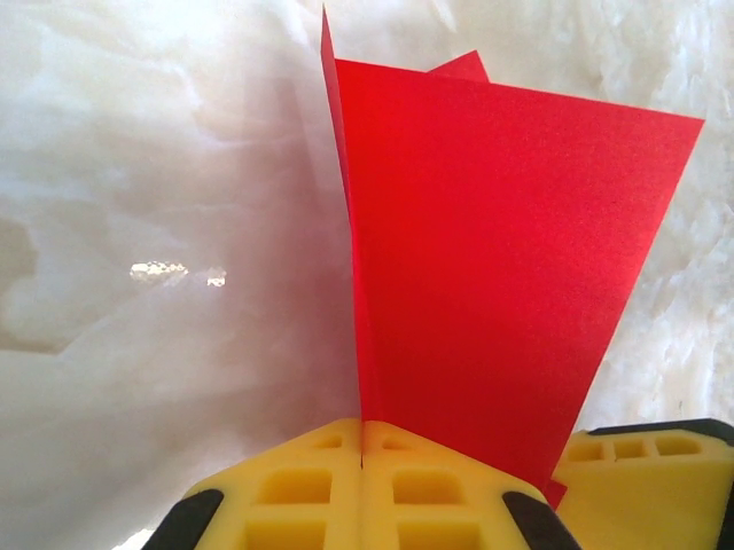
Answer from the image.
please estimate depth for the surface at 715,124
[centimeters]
The depth is 25.2 cm.
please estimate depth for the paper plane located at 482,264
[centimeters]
The depth is 8.9 cm.
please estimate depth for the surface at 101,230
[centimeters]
The depth is 8.8 cm.
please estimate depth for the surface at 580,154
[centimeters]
The depth is 8.0 cm.
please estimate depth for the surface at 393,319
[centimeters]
The depth is 9.3 cm.
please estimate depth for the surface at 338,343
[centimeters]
The depth is 12.0 cm.
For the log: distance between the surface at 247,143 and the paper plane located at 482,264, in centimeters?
Around 5.9 cm.
